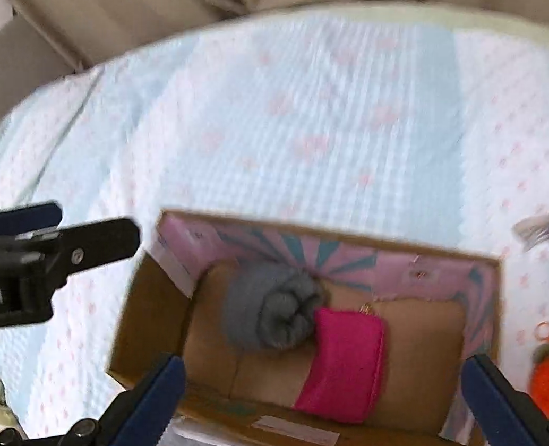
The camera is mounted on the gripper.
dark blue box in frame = nope
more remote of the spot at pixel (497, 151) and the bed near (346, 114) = bed near (346, 114)
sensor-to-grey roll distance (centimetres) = 27
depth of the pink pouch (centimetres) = 25
